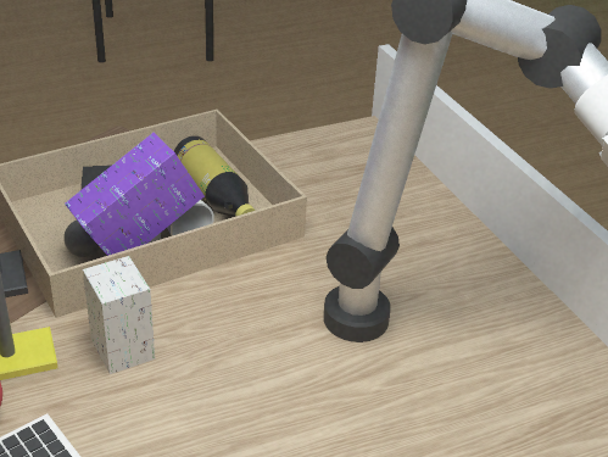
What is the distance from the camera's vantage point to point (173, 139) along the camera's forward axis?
157.6cm

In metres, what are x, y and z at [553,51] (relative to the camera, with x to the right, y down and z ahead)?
(0.266, -0.189, 1.002)

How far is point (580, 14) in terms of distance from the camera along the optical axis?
1.027 meters

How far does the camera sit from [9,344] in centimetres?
116.9

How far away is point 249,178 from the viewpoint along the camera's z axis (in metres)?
1.548

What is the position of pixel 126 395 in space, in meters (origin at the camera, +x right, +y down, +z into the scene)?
(-0.224, 0.210, 1.160)

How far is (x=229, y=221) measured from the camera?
133.8 centimetres

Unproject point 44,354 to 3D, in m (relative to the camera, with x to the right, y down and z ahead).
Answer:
(-0.336, 0.162, 1.187)

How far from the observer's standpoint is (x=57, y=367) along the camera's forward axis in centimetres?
118.5

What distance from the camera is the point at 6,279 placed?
1301 millimetres

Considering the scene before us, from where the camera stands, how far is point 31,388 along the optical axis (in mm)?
1161

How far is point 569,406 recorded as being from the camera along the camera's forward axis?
1184 millimetres
